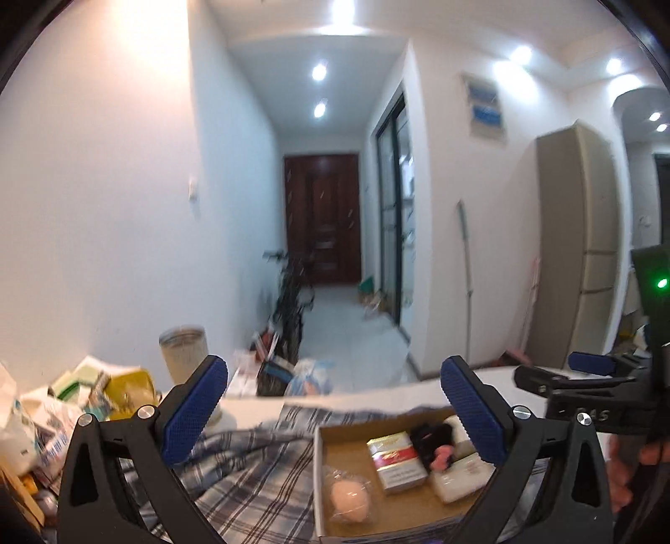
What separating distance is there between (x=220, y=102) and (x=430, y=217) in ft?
4.954

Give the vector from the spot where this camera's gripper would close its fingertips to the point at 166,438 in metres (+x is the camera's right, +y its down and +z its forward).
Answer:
(-0.052, 0.013, -0.075)

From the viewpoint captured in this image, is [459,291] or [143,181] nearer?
[143,181]

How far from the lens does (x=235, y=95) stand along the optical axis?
1441 mm

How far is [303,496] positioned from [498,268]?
5.498 feet

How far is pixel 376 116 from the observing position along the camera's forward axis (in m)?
2.448

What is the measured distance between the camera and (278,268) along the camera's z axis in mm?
3384

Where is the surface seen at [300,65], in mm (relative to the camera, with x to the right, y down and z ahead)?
(-289, -1814, 1566)

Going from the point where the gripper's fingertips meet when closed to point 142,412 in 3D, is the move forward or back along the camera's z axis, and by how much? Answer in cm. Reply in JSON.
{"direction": "back", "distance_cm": 7.1}

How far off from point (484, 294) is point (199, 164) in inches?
73.04

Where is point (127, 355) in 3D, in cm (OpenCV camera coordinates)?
(-66.1, 23.1, 59.7)

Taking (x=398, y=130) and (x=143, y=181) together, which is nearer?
(x=143, y=181)

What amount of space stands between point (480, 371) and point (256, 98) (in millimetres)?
2745

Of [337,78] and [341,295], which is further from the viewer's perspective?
[341,295]

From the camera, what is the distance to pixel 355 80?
187.1 centimetres

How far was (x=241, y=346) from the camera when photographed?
5.775ft

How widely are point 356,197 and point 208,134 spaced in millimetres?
3038

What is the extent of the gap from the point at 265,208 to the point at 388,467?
2.749 meters

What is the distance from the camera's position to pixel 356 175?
387.1 cm

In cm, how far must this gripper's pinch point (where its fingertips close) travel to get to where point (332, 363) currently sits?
194.9

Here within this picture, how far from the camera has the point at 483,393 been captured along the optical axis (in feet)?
0.250

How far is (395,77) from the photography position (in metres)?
1.547

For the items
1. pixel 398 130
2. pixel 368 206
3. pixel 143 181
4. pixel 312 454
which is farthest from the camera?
pixel 368 206

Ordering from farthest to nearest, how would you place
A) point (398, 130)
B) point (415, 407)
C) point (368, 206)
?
point (368, 206)
point (398, 130)
point (415, 407)

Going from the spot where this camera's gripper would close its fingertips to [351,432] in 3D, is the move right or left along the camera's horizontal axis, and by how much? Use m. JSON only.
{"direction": "right", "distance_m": 0.026}

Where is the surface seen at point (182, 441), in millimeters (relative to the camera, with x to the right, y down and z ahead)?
(-51, 54, 63)

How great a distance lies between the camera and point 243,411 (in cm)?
41.6
